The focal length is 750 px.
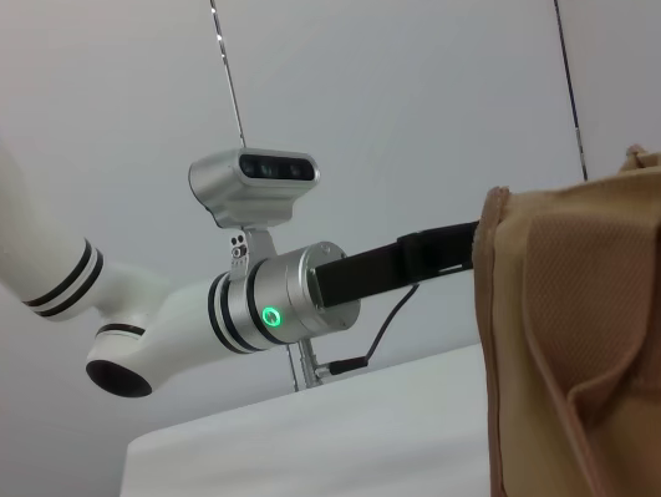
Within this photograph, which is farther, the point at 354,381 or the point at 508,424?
the point at 354,381

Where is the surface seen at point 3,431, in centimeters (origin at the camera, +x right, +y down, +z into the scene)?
(-34.5, 19.3, 80.7)

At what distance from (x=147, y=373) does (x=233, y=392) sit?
0.333 metres

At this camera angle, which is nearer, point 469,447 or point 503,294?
point 503,294

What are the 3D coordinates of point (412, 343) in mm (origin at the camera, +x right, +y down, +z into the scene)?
(97, 111, 886)

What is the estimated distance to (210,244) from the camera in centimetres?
83.2

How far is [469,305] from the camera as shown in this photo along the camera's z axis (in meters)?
0.896

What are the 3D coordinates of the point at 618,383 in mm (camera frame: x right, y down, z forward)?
(108, 50, 285)

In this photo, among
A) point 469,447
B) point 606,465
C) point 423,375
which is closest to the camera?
point 606,465

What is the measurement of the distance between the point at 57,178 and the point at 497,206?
2.006 feet

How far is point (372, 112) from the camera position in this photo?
2.807 feet

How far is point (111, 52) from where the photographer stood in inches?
31.33

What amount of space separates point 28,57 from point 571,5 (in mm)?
609

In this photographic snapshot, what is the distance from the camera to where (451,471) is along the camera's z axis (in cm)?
54.3

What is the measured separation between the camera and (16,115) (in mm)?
783

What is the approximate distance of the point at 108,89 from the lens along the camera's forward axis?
31.43 inches

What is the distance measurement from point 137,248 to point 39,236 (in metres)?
0.332

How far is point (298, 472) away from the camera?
0.599m

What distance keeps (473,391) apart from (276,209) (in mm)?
316

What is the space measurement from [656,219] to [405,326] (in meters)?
0.618

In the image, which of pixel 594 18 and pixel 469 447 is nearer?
pixel 469 447

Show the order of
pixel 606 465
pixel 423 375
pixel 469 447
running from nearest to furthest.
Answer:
pixel 606 465, pixel 469 447, pixel 423 375

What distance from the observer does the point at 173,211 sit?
82.1 cm
